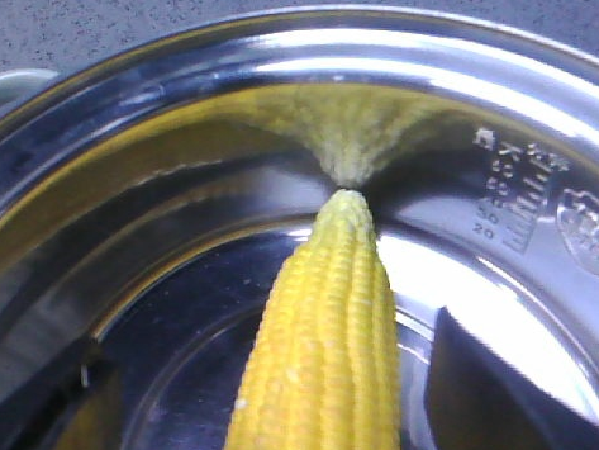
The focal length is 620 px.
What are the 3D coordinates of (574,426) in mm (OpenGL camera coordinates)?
(35, -25, -83)

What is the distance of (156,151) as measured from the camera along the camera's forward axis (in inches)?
7.89

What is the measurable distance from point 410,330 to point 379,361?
0.07m

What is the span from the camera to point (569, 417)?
0.09 m

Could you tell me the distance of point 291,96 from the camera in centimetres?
19.8

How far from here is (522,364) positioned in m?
0.21

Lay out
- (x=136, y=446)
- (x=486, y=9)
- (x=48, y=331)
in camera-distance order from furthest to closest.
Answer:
(x=486, y=9), (x=136, y=446), (x=48, y=331)

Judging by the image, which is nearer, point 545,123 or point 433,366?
point 433,366

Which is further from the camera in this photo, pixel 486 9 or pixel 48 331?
pixel 486 9

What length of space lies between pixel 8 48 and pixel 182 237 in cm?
24.8

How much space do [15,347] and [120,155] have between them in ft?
0.22

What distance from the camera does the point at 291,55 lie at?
0.626ft

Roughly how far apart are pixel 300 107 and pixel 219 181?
0.04m

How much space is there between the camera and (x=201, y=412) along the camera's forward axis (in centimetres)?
22.7

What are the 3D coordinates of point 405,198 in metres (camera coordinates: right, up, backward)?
(0.037, 0.009, -0.222)

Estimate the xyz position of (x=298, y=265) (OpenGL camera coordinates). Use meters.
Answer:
(0.000, -0.013, -0.199)

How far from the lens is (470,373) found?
9.7 centimetres

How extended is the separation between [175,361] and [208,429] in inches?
1.06

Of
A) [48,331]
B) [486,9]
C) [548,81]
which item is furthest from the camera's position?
[486,9]

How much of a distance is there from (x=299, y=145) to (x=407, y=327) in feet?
0.26

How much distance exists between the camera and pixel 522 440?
0.267 ft

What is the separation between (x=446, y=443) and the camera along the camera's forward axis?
10.8 centimetres

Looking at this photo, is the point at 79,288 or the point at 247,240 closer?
the point at 79,288
